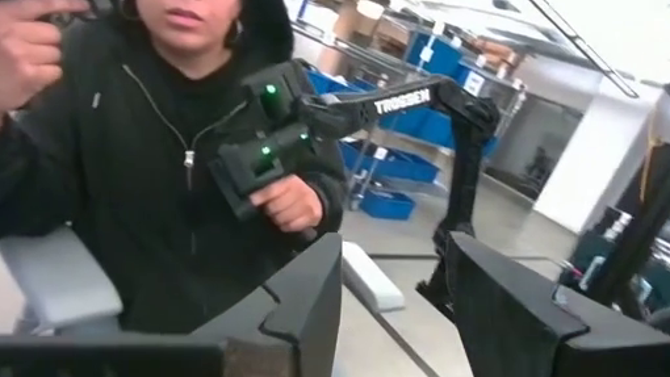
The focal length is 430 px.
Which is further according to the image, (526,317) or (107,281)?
(107,281)

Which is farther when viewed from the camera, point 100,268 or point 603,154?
point 603,154

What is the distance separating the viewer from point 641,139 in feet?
15.120

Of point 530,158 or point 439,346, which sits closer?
point 439,346

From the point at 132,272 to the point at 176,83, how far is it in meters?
0.270

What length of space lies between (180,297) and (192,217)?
11.7cm

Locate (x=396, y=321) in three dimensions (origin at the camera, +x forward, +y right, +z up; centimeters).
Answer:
(238.3, 34.3, -73.9)

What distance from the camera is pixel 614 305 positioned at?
0.609 meters

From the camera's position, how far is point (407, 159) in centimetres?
381.5

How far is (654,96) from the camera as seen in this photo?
452.7 centimetres

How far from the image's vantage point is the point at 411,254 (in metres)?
3.368

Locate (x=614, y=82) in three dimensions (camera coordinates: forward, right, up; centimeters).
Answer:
(470.5, 321.9, 122.7)

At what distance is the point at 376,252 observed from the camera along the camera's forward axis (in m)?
3.145

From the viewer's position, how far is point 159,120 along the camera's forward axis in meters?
0.580

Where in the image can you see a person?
[166,134]

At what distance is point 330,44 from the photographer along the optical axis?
3161 millimetres

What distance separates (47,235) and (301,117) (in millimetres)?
397

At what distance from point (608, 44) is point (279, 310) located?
17.550 ft
